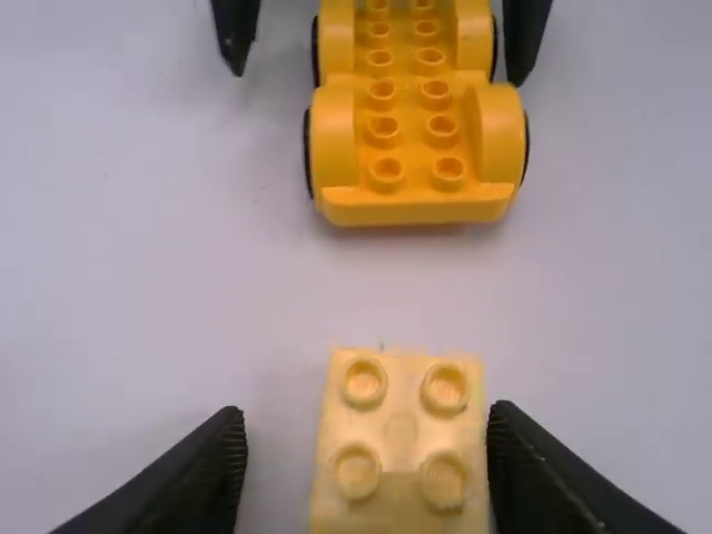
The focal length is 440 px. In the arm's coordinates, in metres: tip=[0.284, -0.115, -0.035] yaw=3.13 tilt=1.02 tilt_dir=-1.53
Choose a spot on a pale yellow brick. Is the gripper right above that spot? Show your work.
Pale yellow brick: pixel (401, 427)
Spot straight below the gripper: (367, 428)
Error right in the image ≈ 0.007 m
Error up in the image ≈ -0.003 m
Image right, in the arm's axes = (cos(yaw), sin(yaw)) = (cos(3.13), sin(3.13)) = (-1.000, 0.012)
Image up, in the arm's axes = (-sin(yaw), cos(yaw)) = (-0.012, -1.000)
Move = error right × image right + error up × image up = 0.007 × (-1.000, 0.012) + (-0.003) × (-0.012, -1.000) = (-0.007, 0.003) m
Goal = tip + move = (0.284, -0.115) + (-0.007, 0.003) = (0.277, -0.112) m
Distance to move = √((-0.007)² + 0.003²) = 0.008 m
Lined up (within 0.02 m)? 0.008 < 0.02, so yes
